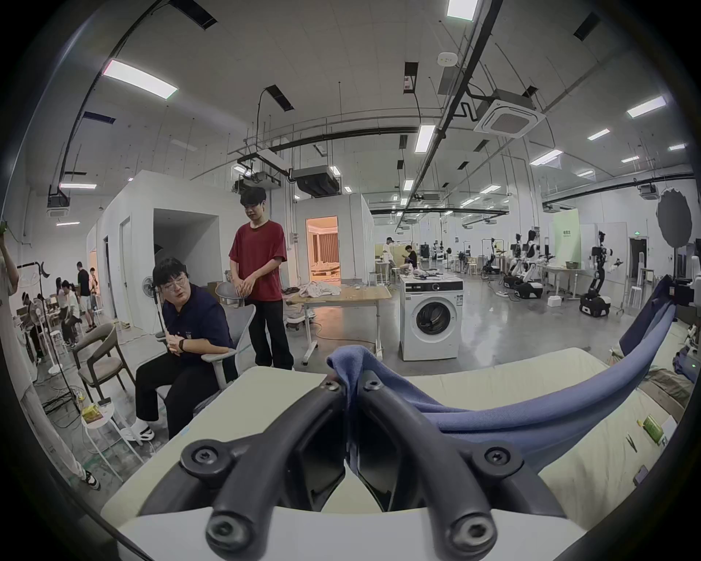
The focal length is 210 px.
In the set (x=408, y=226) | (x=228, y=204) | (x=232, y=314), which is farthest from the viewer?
(x=408, y=226)

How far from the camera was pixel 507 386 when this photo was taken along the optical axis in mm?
652

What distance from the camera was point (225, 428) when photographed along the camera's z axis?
0.532m

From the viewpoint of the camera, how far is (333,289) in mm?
2120

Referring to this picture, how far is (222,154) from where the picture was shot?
5.669 meters

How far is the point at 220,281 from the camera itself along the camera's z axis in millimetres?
4663

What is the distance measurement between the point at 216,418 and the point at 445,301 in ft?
6.329

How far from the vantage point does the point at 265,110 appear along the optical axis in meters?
4.081

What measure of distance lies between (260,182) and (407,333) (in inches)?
222.40

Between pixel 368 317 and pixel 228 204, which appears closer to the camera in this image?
pixel 368 317

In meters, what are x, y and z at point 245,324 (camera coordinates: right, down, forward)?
(-0.740, 0.307, 1.307)

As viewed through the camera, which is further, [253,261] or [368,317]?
[368,317]

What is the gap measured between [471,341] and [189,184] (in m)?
6.089

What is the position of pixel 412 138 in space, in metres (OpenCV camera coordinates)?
(2.232, -5.138, 6.143)

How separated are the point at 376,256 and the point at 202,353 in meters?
7.142

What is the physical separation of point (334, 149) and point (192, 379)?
8186 mm

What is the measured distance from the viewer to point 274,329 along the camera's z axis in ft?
5.558

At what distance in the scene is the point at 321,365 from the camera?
2027 millimetres

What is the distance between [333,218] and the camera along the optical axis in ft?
22.725

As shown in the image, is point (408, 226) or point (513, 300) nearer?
point (513, 300)

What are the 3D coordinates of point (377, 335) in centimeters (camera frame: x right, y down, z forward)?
(29.0, 59.8, 218.9)

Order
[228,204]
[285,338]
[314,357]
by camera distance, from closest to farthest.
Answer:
[285,338]
[314,357]
[228,204]

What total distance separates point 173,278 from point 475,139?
883.8 cm
